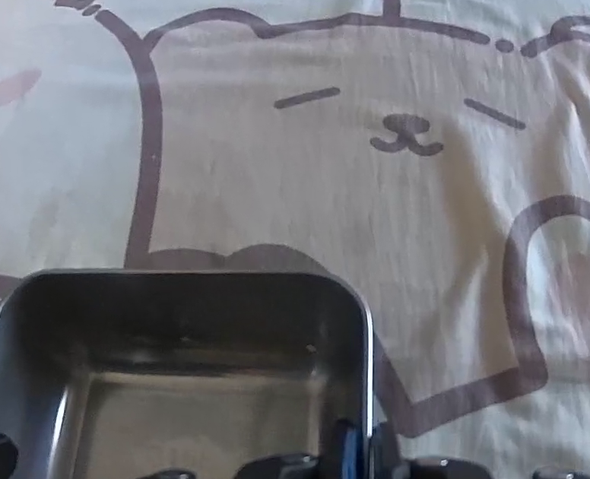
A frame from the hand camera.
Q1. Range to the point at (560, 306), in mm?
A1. 229

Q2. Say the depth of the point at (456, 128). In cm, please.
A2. 28.5

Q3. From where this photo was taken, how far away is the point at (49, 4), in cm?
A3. 37.8

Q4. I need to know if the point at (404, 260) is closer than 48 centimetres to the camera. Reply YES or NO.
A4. YES.

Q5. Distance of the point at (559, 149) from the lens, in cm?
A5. 27.5

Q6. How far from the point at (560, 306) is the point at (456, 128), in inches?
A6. 4.3

